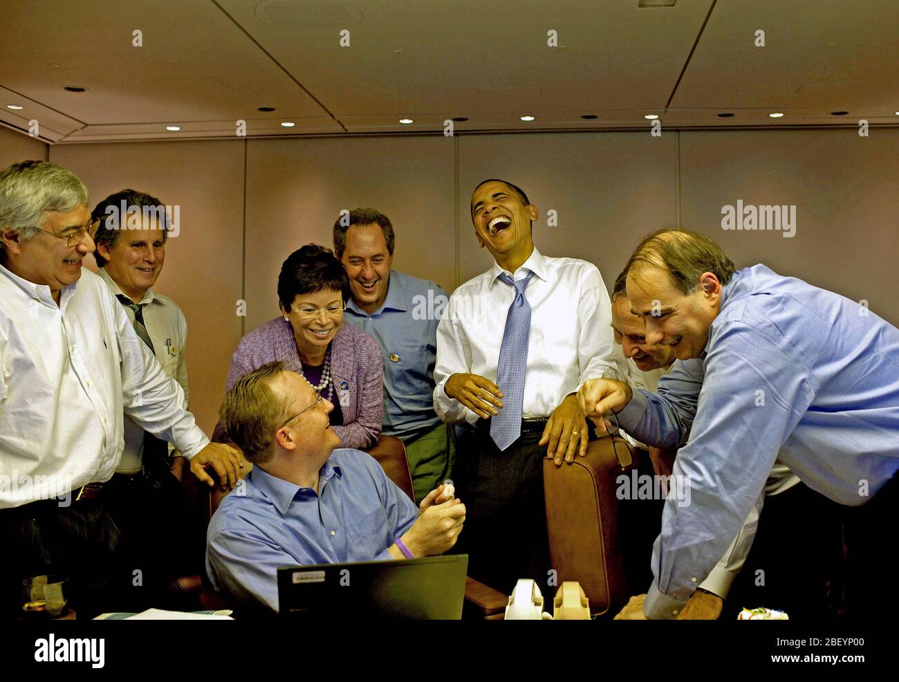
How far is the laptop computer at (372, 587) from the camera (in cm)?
158.6
